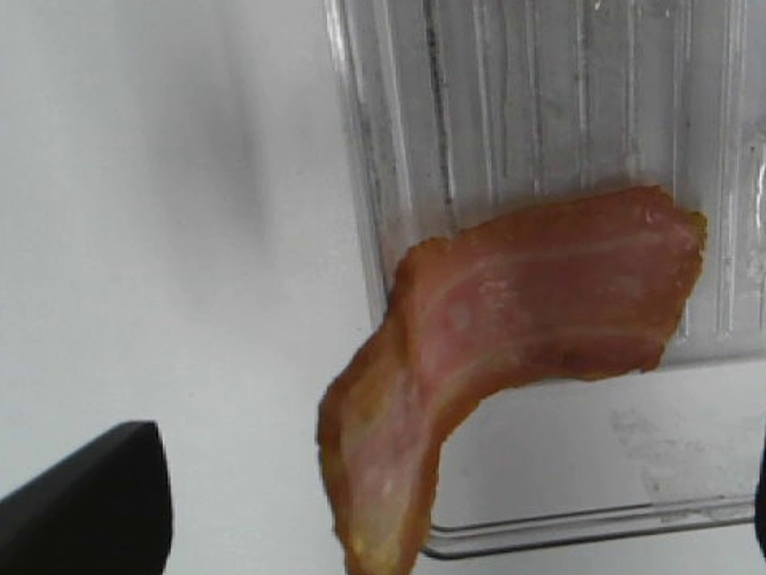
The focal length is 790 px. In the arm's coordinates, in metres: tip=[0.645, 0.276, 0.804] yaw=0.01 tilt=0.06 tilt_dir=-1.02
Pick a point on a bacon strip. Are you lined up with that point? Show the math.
Bacon strip: pixel (498, 333)
Spot straight below the gripper: (450, 301)
Error right in the image ≈ 0.012 m
Error up in the image ≈ -0.011 m
Image right, in the arm's axes = (cos(yaw), sin(yaw)) = (cos(0.01), sin(0.01)) = (1.000, 0.010)
Image up, in the arm's axes = (-sin(yaw), cos(yaw)) = (-0.010, 1.000)
Move = error right × image right + error up × image up = 0.012 × (1.000, 0.010) + (-0.011) × (-0.010, 1.000) = (0.012, -0.011) m
Goal = tip + move = (0.645, 0.276) + (0.012, -0.011) = (0.657, 0.265) m
Length of the move = √(0.012² + (-0.011)²) = 0.016 m
Lined up (within 0.02 m)? 0.016 < 0.02, so yes
